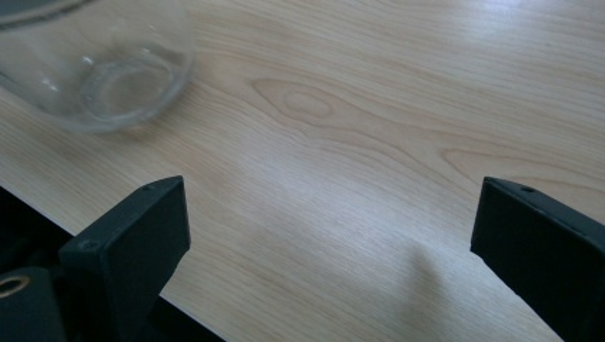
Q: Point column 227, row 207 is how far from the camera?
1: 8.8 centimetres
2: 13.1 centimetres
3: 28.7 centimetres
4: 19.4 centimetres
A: 2
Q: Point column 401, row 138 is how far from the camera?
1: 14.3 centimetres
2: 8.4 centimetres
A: 1
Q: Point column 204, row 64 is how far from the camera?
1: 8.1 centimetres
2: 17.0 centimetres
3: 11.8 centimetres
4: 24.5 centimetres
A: 2
